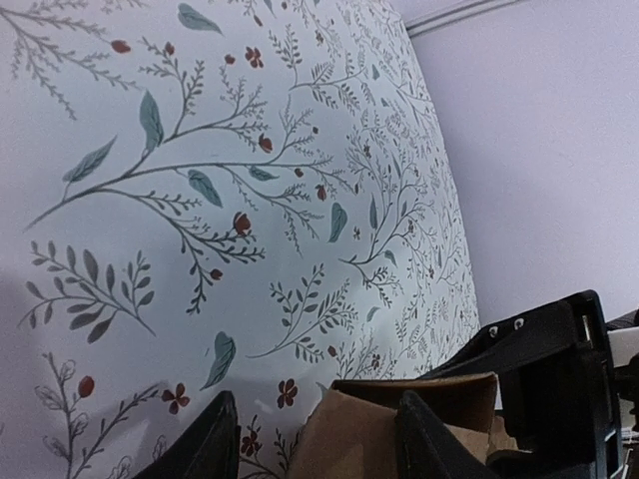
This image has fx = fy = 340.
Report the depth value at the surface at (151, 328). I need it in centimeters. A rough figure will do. It's 12 cm away.
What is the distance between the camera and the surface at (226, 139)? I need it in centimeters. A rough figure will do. Maybe 17 cm.
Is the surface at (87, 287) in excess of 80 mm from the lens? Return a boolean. true
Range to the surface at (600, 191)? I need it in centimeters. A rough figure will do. I'd estimate 49 cm.
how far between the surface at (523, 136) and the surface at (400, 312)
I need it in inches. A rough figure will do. About 19 in apart.
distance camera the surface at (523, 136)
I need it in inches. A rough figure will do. About 22 in from the camera.
